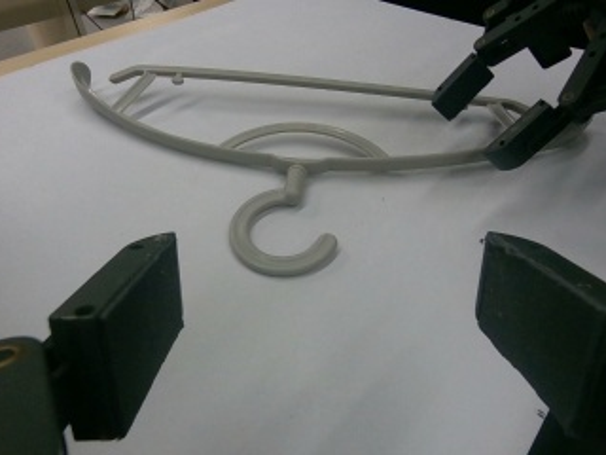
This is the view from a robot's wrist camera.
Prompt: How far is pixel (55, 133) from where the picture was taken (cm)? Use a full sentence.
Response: Measured from the camera, pixel (55, 133) is 32.0cm away.

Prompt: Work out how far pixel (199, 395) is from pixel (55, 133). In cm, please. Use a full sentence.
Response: A string stretched from pixel (199, 395) to pixel (55, 133) would measure 25.4cm.

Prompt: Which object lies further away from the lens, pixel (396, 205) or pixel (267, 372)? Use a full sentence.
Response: For pixel (396, 205) versus pixel (267, 372), the deeper object is pixel (396, 205).

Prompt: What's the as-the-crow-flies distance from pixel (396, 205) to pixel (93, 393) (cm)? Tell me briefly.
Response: Straight-line distance, pixel (396, 205) to pixel (93, 393): 22.5cm.

